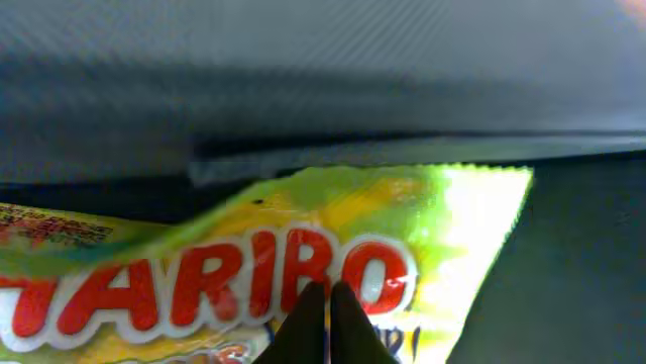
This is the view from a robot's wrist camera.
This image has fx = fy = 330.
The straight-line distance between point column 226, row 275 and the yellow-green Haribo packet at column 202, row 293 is 0.8 centimeters.
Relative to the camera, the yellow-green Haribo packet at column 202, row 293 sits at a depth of 9.4 centimeters.
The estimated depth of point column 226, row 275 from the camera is 9.5 centimeters.
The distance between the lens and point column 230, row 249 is 9.6 centimeters.
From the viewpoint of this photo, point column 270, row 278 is 9.6 centimeters away.
